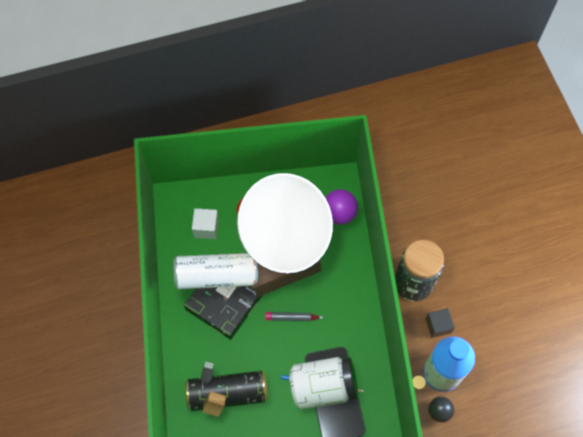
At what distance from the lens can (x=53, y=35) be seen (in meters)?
2.512

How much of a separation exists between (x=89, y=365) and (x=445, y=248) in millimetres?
666

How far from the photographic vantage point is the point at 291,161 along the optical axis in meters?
1.560

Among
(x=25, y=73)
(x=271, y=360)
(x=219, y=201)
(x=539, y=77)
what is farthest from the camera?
(x=539, y=77)

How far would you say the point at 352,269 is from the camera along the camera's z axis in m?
1.509

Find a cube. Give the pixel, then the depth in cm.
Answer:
[439, 322], 143.5 cm

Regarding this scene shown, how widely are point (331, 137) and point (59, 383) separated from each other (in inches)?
25.07

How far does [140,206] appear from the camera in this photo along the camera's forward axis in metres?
1.376

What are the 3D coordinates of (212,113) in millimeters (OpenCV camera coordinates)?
(-150, -200, 1587)

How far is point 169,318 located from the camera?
1.474m

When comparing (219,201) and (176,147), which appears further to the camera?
(219,201)

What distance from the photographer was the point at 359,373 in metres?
1.434

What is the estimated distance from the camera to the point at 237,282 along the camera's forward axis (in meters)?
1.357

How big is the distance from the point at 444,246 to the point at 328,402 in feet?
1.228

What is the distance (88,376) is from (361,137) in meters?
0.632

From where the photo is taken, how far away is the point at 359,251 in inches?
59.94

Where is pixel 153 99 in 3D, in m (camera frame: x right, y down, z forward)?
(-0.245, -0.211, 1.486)

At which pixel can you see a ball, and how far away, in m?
[342,206], 1.454 m
